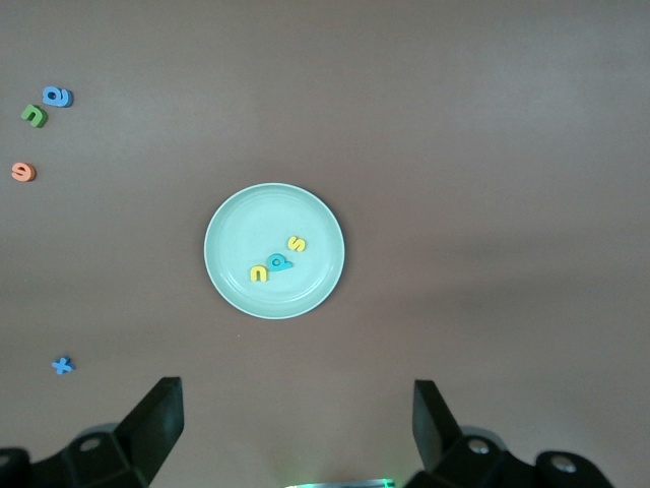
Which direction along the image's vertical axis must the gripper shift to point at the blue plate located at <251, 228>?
Up
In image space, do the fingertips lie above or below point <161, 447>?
Above
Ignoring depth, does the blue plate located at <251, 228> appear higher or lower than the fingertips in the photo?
Higher
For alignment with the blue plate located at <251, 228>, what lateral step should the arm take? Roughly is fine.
Left: 96 millimeters
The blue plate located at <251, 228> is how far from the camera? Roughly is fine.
About 572 millimeters
